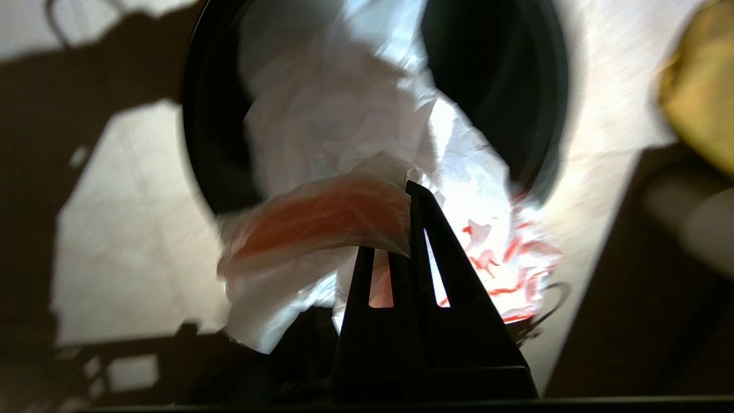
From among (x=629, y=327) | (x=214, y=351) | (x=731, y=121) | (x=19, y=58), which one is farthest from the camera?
(x=629, y=327)

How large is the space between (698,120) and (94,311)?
951 millimetres

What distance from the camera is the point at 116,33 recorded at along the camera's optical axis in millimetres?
402

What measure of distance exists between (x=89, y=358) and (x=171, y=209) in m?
0.320

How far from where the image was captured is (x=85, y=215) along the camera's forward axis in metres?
0.490

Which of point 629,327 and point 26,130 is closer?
point 26,130

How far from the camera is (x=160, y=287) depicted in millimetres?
571

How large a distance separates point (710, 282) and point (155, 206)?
1228 millimetres

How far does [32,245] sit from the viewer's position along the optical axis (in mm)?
494

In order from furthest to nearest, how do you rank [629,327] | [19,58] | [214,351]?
[629,327]
[214,351]
[19,58]

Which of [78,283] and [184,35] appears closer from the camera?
[184,35]

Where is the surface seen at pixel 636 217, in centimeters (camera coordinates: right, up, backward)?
(53.1, -1.0, -72.4)

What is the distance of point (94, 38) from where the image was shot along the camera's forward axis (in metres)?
0.399

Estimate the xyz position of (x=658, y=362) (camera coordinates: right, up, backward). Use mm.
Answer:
(833, -429, -1052)

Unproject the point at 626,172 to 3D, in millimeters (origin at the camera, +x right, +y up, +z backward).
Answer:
(467, 70, -662)

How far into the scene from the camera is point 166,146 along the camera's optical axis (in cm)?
47.3

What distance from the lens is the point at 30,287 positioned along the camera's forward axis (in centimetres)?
52.2

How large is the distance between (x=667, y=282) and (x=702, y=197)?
0.373 m

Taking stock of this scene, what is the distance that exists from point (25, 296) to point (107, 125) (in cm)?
29.6

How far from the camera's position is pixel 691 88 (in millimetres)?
532

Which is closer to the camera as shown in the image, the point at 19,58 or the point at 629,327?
the point at 19,58

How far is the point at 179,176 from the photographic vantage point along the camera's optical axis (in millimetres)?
496

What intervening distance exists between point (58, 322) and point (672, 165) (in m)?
1.058
